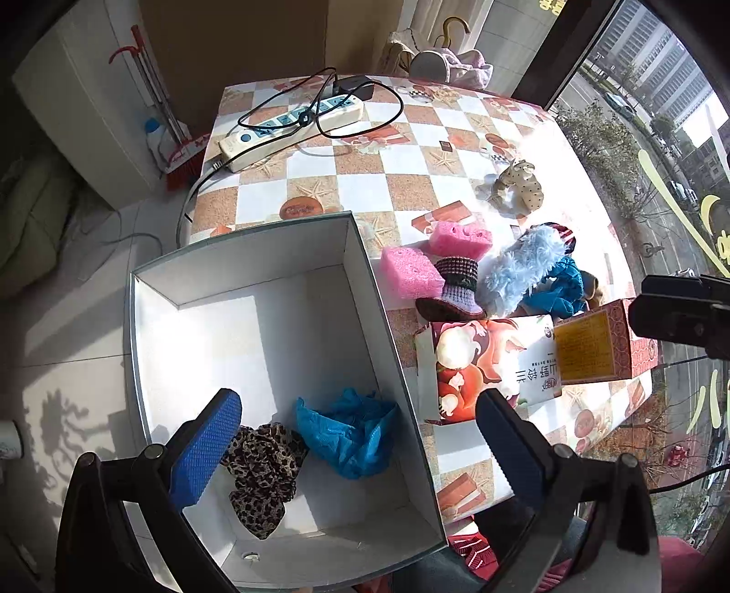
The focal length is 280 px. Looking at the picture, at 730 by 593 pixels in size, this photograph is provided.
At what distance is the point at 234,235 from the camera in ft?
0.669

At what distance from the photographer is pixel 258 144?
0.298m

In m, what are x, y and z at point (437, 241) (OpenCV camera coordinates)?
(0.089, -0.078, 0.298)

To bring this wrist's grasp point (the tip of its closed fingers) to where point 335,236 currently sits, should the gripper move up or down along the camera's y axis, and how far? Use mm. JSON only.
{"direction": "up", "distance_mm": 103}

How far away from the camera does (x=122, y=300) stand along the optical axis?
78.3 centimetres

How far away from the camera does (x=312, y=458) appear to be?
24.9cm

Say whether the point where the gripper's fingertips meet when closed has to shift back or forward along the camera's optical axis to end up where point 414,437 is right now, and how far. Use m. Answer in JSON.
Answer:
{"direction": "forward", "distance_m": 0.053}

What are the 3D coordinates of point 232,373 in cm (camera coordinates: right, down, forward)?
(-12.9, 6.4, 26.4)

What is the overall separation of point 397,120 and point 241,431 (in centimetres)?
49.2

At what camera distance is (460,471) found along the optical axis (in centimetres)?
26.0

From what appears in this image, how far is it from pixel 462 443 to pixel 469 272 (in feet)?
0.612

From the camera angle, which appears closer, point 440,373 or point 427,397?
point 440,373

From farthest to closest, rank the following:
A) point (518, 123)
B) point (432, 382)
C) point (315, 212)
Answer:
point (518, 123) → point (315, 212) → point (432, 382)

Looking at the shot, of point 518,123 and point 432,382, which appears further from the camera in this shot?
point 518,123

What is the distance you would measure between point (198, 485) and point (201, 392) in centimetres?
22.0

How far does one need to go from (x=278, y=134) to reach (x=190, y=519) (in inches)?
17.61

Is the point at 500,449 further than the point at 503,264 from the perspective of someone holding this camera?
No

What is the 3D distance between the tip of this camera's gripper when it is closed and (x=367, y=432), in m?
0.089

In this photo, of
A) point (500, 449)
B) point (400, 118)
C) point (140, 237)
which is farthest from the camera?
point (140, 237)

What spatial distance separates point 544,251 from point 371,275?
21.5 cm

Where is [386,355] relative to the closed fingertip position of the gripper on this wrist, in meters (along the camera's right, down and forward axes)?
(0.022, -0.001, 0.082)

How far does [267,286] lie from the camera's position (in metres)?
0.291

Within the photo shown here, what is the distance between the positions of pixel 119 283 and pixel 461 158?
117.9 centimetres

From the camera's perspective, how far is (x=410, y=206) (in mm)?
342

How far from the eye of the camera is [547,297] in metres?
0.288

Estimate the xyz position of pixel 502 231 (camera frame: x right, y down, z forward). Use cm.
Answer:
(20.4, -11.2, 35.0)

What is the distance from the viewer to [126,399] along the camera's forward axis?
70.5 cm
